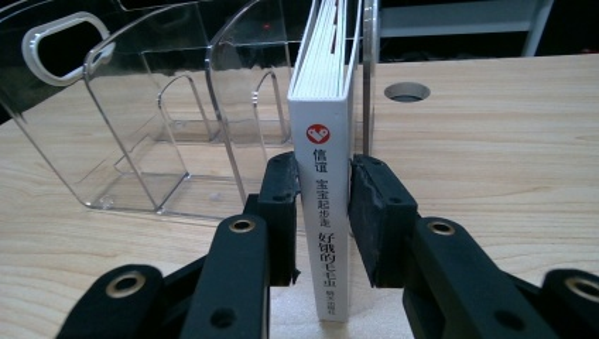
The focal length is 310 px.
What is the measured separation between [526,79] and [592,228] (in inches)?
8.29

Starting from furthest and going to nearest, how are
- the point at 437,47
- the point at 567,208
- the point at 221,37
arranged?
1. the point at 437,47
2. the point at 567,208
3. the point at 221,37

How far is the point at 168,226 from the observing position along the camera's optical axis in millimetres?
237

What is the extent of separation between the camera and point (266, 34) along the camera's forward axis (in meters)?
0.230

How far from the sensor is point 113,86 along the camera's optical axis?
193 mm

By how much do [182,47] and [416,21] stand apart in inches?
62.52

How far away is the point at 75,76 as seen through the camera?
24.2 centimetres

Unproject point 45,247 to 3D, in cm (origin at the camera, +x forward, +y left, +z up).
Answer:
(23.8, 19.8, -6.2)

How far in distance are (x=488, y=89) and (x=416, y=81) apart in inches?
3.00

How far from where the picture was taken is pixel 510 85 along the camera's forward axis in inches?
12.87

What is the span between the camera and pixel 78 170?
0.834ft

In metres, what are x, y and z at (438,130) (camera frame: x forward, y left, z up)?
(0.283, -0.129, 0.036)

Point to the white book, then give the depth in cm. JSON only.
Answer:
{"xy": [325, 175], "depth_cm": 9.3}

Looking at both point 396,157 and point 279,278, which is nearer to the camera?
point 279,278

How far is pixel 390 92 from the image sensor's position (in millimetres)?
362

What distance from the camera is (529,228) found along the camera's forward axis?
0.192 m

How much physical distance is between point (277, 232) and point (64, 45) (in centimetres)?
26.4

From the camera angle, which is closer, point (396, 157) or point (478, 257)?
point (478, 257)
